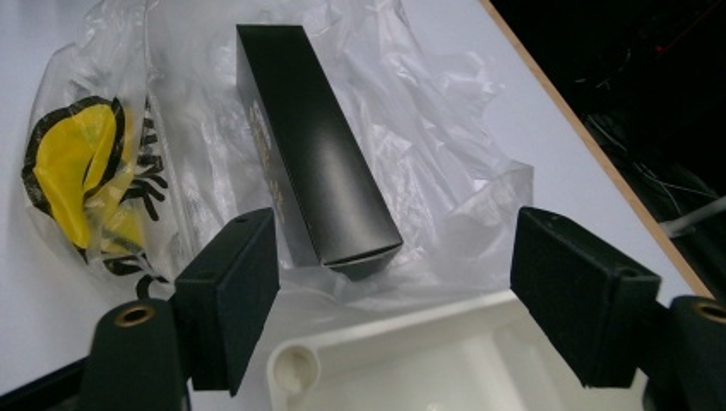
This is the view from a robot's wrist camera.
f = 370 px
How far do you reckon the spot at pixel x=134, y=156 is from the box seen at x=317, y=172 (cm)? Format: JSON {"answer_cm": 10.7}
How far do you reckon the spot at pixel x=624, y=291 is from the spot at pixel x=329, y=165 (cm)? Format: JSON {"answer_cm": 16.3}
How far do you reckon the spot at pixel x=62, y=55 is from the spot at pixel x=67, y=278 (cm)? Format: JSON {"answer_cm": 13.7}
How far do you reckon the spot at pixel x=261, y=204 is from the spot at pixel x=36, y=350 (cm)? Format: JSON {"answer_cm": 13.0}
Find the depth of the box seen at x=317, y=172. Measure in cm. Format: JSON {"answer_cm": 20.5}
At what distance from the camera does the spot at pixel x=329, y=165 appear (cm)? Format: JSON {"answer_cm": 21.0}
